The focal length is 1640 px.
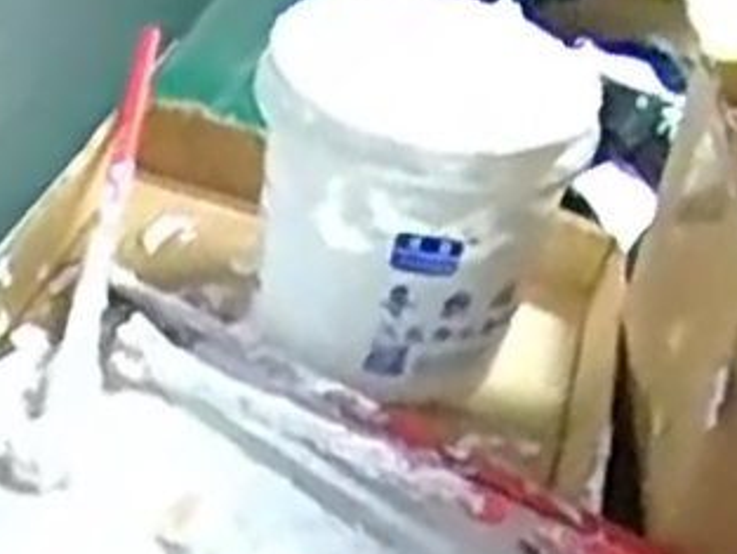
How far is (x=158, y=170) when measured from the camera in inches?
29.60

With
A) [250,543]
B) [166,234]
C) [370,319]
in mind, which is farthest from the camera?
[166,234]

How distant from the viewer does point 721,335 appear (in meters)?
0.526

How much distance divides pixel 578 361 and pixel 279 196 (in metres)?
0.145

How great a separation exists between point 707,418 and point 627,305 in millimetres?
146

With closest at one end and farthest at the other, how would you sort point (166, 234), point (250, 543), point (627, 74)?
1. point (250, 543)
2. point (166, 234)
3. point (627, 74)

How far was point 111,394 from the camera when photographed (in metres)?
0.606

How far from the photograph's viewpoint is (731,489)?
51.1cm

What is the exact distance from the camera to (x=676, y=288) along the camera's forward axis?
1.999 ft

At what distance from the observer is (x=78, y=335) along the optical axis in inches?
24.51

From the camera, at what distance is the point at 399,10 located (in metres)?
0.642

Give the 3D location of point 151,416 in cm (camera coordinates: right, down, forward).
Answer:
(-8.0, 5.1, 60.0)

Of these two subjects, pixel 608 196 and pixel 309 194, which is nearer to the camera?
pixel 309 194

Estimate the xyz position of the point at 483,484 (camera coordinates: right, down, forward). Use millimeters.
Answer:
(40, 72, 571)

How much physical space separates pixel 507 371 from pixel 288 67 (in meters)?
0.178

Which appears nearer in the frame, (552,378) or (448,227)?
(448,227)

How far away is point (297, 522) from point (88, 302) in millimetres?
127

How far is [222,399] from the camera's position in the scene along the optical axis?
60.2 cm

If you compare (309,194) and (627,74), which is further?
(627,74)

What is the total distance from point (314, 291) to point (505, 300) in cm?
7.7

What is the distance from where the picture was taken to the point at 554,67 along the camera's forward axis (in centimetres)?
63.6

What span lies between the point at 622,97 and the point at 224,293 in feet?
0.727

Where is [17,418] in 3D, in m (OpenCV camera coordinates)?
(-0.126, 0.051, 0.586)
